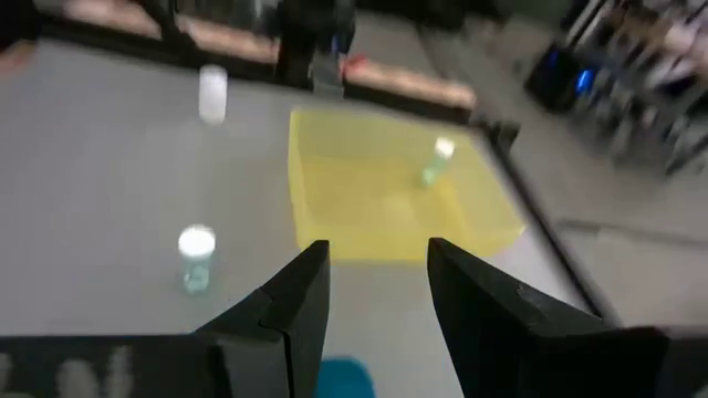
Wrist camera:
The forward offset of the yellow bin at [371, 197] from the gripper's fingertips along the gripper's axis is 12.9 in.
